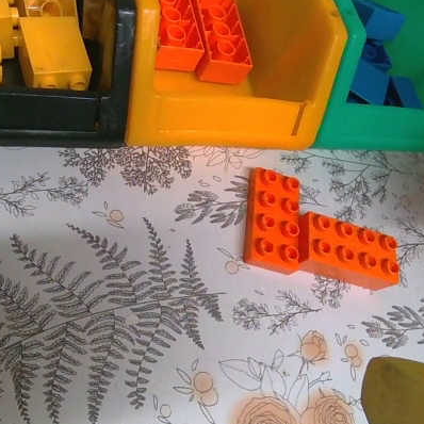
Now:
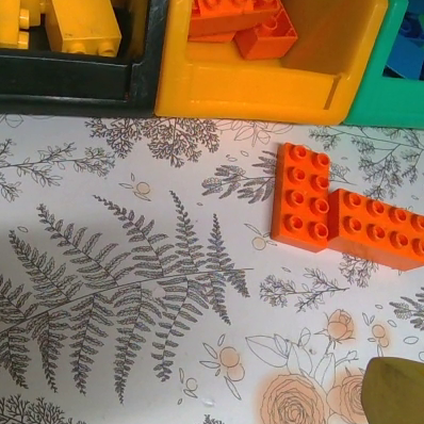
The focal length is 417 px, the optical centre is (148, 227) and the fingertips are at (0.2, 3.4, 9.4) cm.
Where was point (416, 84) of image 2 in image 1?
[380, 109]
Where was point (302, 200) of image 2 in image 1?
[273, 223]
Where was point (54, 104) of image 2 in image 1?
[27, 137]
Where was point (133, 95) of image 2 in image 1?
[103, 127]
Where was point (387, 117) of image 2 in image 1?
[353, 141]
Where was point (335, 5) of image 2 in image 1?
[297, 37]
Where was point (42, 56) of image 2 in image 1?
[12, 92]
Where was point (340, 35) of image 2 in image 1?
[304, 65]
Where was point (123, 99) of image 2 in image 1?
[93, 131]
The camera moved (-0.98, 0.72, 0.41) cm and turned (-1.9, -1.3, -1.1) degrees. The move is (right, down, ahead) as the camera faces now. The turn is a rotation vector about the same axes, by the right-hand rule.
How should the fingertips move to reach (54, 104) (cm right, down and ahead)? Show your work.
Match in image 1: (27, 137)
Lens distortion: small
Without the rotation = (27, 137) rotated by (1.9, 1.3, 1.1) degrees = (38, 121)
Shift in y = 121 - 104 = 17 px
Pixels from centre = 121 - 227 = -106 px
Depth = (focal length · move down - pixels from centre · move ahead) / shift = (417 · 0.72 - (-106) · 0.41) / 17 = (300.24 - (-43.46)) / 17 = 343.7 / 17 = 20.2 cm
Right of the camera = (x - centre x) · depth / focal length = (54 - 148) · 20.2 / 417 = -4.6 cm
Down from the camera = (y - centre y) · depth / focal length = (104 - 227) · 20.2 / 417 = -6.0 cm
From the fingertips = (right, down, depth) - fingertips = (-4.6, -6.0, 20.2) - (0.2, 3.4, 9.4) = (-4.8, -9.4, 10.8) cm
Between the fingers? no
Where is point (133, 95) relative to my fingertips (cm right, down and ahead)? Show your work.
Match in image 1: (103, 127)
Lens distortion: small
Without the rotation = (103, 127) rotated by (1.9, 1.3, 1.1) degrees = (114, 112)
Shift in x = 114 - 133 = -19 px
Pixels from centre = 114 - 148 = -34 px
Depth = (focal length · move right - pixels from centre · move ahead) / shift = (417 · (-0.98) - (-34) · 0.41) / (-19) = (-408.66 - (-13.94)) / (-19) = -394.72 / (-19) = 20.8 cm
Right of the camera = (x - centre x) · depth / focal length = (133 - 148) · 20.8 / 417 = -0.7 cm
Down from the camera = (y - centre y) · depth / focal length = (95 - 227) · 20.8 / 417 = -6.6 cm
From the fingertips = (right, down, depth) - fingertips = (-0.7, -6.6, 20.8) - (0.2, 3.4, 9.4) = (-0.9, -10.0, 11.4) cm
Between the fingers? no
